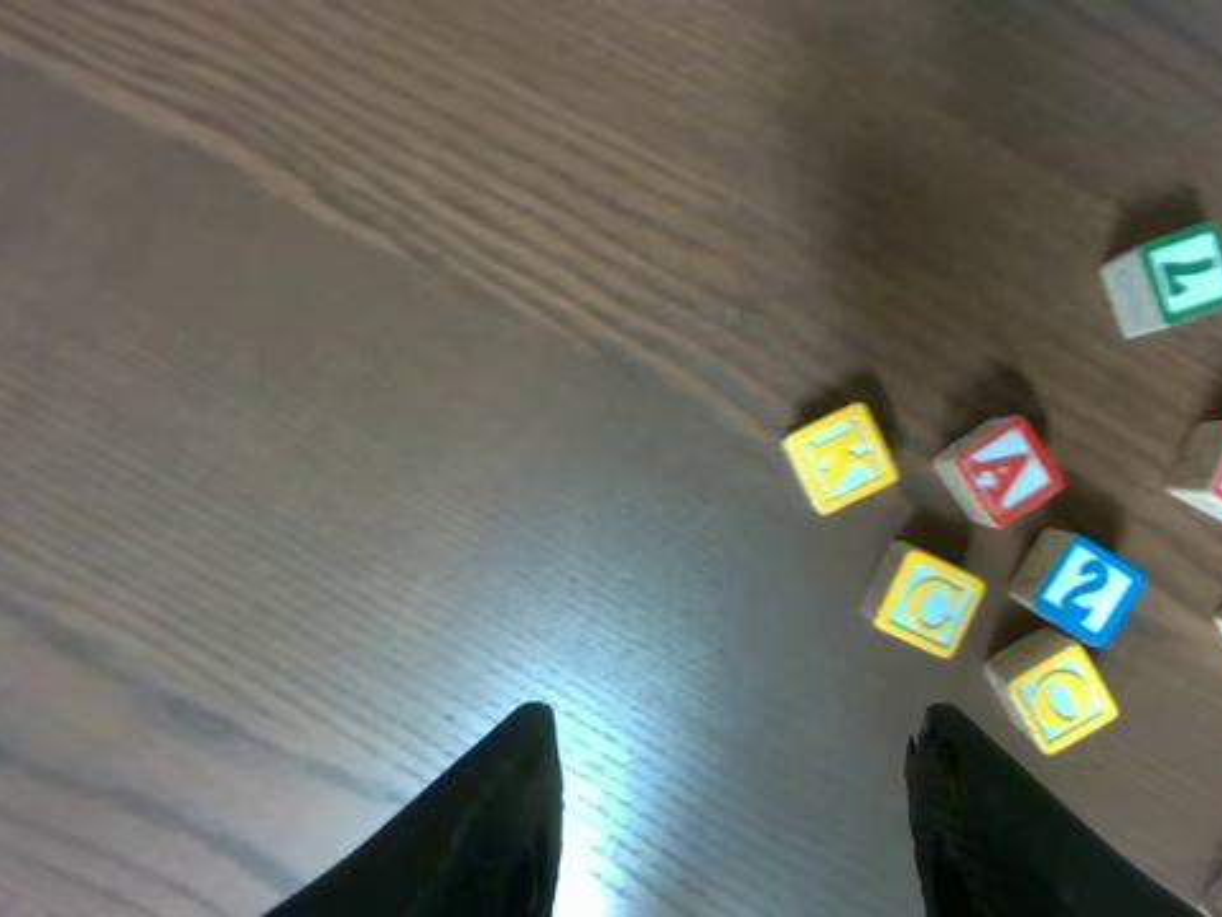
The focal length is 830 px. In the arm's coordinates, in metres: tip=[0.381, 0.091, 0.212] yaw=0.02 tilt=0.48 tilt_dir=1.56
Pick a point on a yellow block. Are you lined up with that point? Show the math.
Yellow block: pixel (838, 454)
Where the gripper would land: (717, 561)
Error right in the picture ~ 0.042 m
Error up in the picture ~ 0.039 m
Picture right, in the arm's axes = (cos(yaw), sin(yaw)) = (cos(0.02), sin(0.02)) = (1.000, 0.020)
Picture up, in the arm's axes = (-sin(yaw), cos(yaw)) = (-0.020, 1.000)
Move = error right * picture right + error up * picture up = 0.042 * (1.000, 0.020) + 0.039 * (-0.020, 1.000) = (0.041, 0.040) m
Target = tip + move = (0.381, 0.091) + (0.041, 0.040) = (0.422, 0.131) m
Length of the move = sqrt(0.041**2 + 0.040**2) = 0.057 m
Lined up (within 0.02 m)? 0.057 >= 0.02, so no
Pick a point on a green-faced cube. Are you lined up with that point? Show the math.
Green-faced cube: pixel (1172, 281)
Where the gripper would land: (717, 561)
Error right in the picture ~ 0.156 m
Error up in the picture ~ 0.100 m
Picture right, in the arm's axes = (cos(yaw), sin(yaw)) = (cos(0.02), sin(0.02)) = (1.000, 0.020)
Picture up, in the arm's axes = (-sin(yaw), cos(yaw)) = (-0.020, 1.000)
Move = error right * picture right + error up * picture up = 0.156 * (1.000, 0.020) + 0.100 * (-0.020, 1.000) = (0.154, 0.103) m
Target = tip + move = (0.381, 0.091) + (0.154, 0.103) = (0.535, 0.194) m
Length of the move = sqrt(0.154**2 + 0.103**2) = 0.185 m
Lined up (within 0.02 m)? 0.185 >= 0.02, so no
